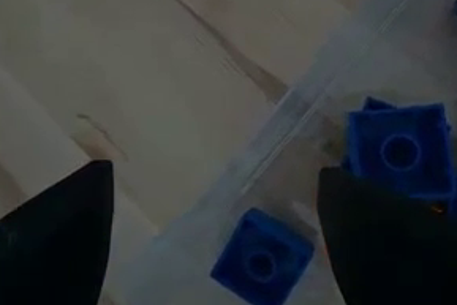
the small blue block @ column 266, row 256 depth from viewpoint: 21.7 centimeters
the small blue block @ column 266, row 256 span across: 3.2 centimeters
